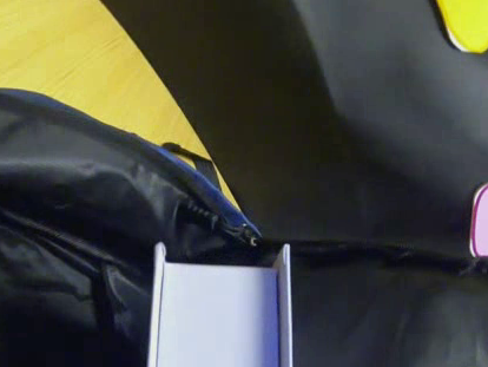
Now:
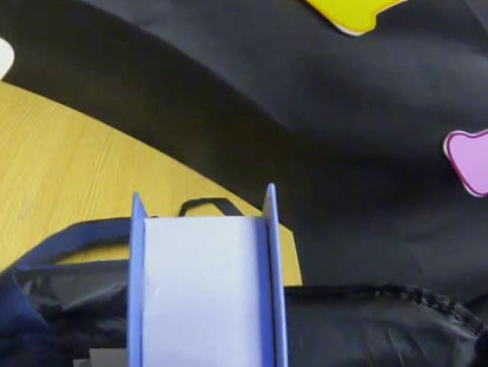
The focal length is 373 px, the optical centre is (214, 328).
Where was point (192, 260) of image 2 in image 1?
moved
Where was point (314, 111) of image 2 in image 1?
[371, 99]
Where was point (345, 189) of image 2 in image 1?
[344, 201]
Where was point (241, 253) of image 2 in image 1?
moved
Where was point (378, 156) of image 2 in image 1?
[404, 176]
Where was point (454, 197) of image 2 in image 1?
[448, 248]
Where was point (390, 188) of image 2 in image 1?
[392, 216]
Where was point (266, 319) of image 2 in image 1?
moved
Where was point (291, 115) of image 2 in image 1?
[345, 93]
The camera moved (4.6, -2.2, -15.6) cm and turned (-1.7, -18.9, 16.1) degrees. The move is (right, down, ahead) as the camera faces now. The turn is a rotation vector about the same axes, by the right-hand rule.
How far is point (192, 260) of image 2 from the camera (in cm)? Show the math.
Match in image 1: it moved, so can't triangulate
Depth ≈ 10.6 cm
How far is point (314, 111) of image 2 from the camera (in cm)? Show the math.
Match in image 1: (371, 99)
Lens distortion: too large to triangulate
Depth ≈ 39.9 cm
